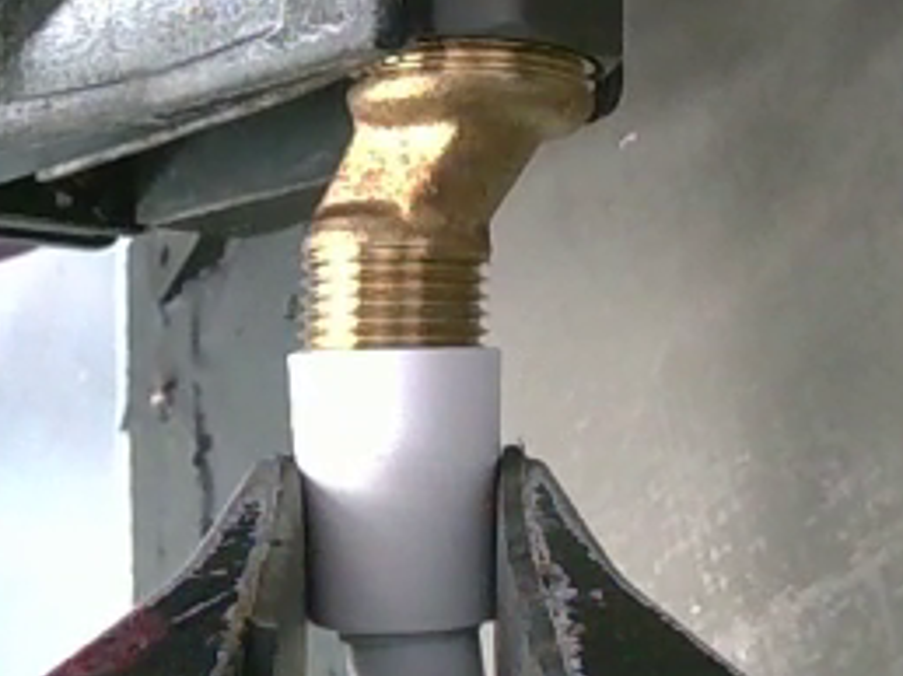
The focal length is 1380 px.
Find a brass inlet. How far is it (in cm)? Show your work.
Location: (446, 120)
Edge pixels: (398, 345), (488, 39)
Span in the image = √((488 − 398)² + (345 − 39)²) = 319 px
Real span ≈ 3.0 cm
Depth = focal length × real span ÷ span in the image = 1380 × 3.0 ÷ 319 = 13.0 cm
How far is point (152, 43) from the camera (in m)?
0.139
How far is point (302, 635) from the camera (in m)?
0.095
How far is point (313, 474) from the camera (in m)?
0.134
